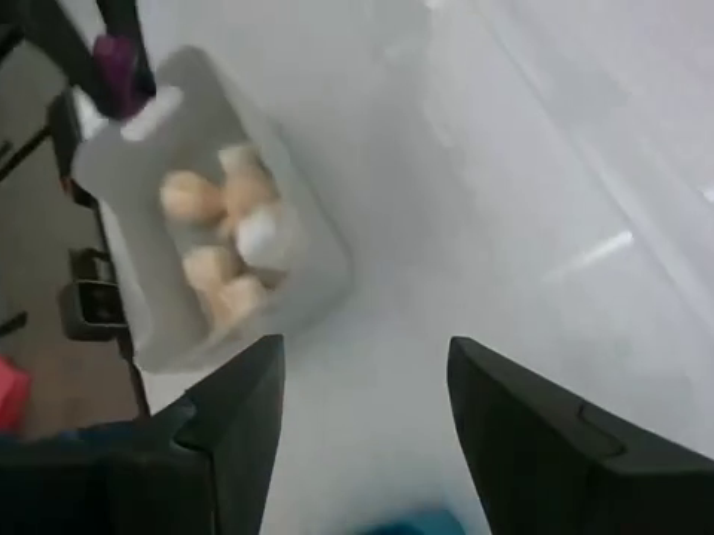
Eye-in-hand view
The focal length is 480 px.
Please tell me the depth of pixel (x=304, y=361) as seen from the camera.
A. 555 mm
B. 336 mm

B. 336 mm

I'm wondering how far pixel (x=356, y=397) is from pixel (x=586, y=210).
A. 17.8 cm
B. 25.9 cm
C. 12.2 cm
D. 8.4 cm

A. 17.8 cm

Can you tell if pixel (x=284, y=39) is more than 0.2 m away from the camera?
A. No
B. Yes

B. Yes

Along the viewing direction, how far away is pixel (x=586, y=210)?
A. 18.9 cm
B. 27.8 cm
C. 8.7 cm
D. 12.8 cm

B. 27.8 cm

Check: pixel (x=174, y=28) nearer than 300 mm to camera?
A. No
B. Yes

A. No

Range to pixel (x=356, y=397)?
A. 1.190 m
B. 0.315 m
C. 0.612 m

B. 0.315 m

